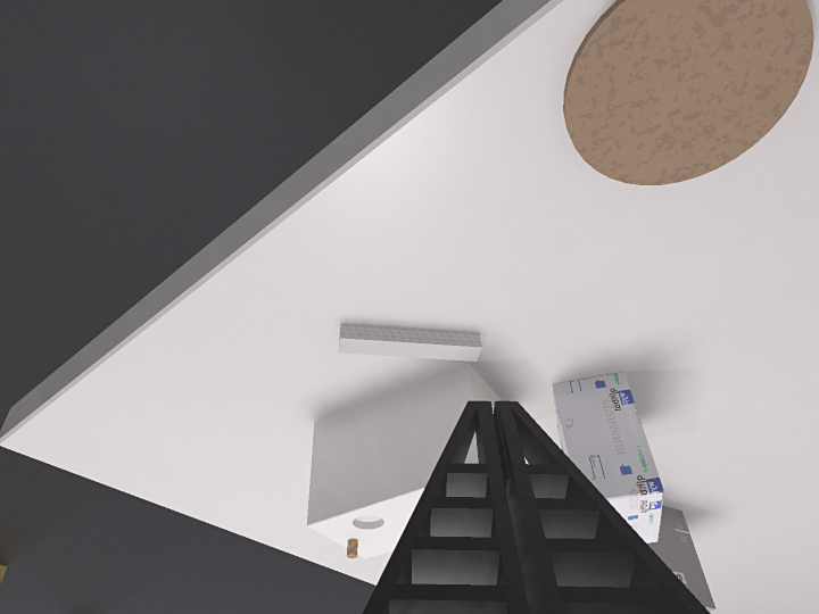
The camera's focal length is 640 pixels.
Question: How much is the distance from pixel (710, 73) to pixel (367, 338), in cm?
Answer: ~19.0 centimetres

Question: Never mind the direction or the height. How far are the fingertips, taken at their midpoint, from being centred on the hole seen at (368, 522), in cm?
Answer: ~23.0 centimetres

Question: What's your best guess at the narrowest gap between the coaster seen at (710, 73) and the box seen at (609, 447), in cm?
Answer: ~13.5 centimetres

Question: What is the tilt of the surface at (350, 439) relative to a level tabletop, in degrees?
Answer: ~90°

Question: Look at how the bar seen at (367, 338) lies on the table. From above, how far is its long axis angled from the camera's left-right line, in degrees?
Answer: ~8°

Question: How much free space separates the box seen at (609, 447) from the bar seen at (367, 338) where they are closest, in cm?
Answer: ~6.0 centimetres

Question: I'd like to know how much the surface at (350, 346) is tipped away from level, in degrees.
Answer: ~0°

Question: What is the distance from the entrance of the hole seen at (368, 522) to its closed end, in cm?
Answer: ~0.4 centimetres

